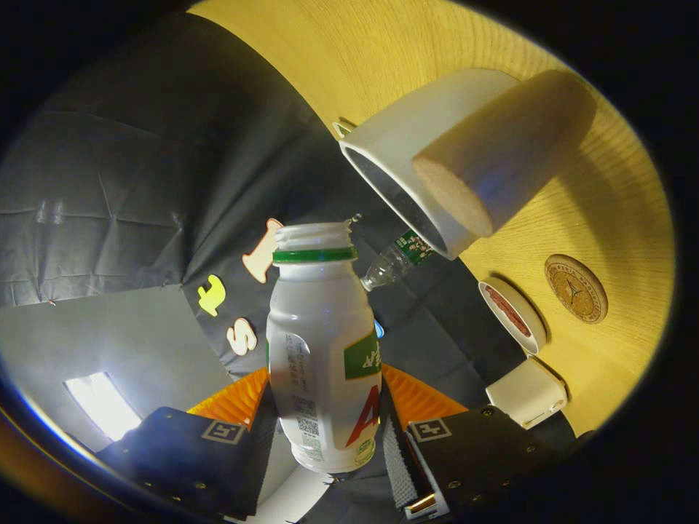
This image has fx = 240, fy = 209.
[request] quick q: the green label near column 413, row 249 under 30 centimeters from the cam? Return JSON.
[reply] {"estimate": false}
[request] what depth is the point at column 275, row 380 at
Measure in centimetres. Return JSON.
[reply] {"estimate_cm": 9.5}
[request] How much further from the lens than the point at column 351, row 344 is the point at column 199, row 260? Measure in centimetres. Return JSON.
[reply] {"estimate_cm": 107.0}
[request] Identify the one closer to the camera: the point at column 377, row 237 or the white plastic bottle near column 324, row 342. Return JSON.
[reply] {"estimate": "white plastic bottle near column 324, row 342"}
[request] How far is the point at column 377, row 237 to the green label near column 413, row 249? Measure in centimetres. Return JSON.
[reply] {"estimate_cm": 43.2}
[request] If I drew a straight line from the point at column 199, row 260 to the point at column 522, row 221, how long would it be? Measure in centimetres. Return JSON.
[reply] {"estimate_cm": 140.5}
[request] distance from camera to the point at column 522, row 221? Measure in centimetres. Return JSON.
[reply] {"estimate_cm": 17.1}
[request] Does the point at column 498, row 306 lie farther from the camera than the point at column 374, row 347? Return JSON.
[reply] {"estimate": true}
